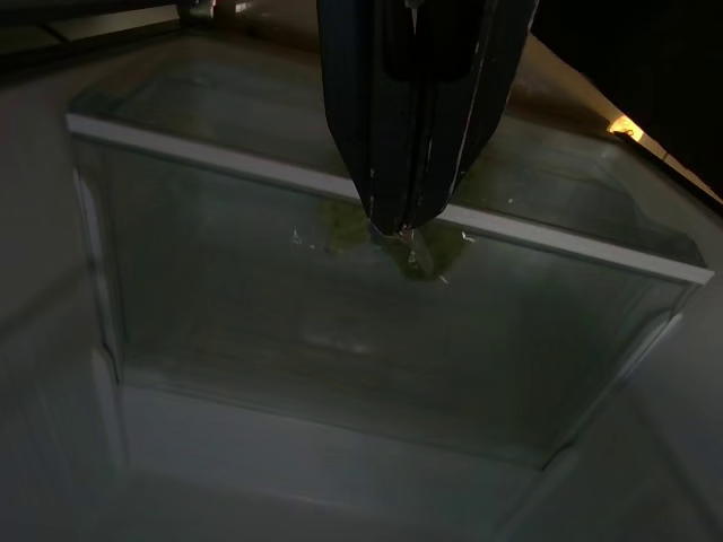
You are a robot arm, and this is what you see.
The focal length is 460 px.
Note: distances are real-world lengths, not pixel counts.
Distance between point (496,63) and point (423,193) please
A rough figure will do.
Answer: 1 inch
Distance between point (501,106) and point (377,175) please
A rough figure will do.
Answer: 1 inch
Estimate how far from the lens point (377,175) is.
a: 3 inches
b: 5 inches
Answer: a: 3 inches
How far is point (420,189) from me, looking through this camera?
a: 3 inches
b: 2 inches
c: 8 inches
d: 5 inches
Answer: a: 3 inches
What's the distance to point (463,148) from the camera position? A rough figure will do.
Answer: 3 inches
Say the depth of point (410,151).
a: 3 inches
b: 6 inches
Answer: a: 3 inches
